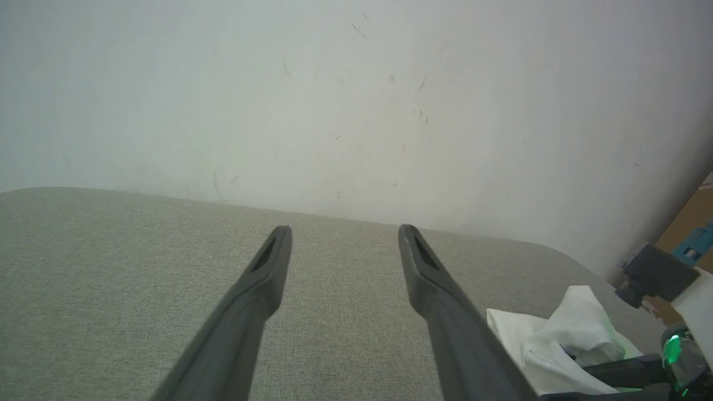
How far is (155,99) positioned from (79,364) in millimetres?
466

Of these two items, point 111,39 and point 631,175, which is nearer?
point 111,39

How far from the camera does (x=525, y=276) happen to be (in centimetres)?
44.4

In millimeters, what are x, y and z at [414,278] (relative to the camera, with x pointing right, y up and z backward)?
(18, -26, -83)

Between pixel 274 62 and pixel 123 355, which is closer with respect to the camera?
pixel 123 355

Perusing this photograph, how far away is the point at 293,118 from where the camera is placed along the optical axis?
1.810ft

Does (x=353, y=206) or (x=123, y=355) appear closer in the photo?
(x=123, y=355)

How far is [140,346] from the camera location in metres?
0.21

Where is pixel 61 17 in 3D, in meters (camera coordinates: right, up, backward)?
(-0.492, 0.294, -0.428)

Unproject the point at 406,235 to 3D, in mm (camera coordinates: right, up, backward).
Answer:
(18, -15, -98)

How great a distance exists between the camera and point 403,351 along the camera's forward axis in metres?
0.26

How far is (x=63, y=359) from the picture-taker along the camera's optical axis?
186mm

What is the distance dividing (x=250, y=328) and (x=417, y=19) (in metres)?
0.59

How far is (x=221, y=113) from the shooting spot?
1.737 feet

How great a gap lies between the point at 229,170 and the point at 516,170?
673 millimetres

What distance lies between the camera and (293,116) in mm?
551

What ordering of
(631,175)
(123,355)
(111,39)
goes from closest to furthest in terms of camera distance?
(123,355), (111,39), (631,175)

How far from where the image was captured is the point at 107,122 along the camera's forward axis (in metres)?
0.51

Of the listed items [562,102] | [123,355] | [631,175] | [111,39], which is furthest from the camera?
[631,175]

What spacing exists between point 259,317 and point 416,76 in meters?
0.57

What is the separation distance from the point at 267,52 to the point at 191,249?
0.37 metres

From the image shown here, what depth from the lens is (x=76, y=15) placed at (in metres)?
0.43

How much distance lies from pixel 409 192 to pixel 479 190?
183mm
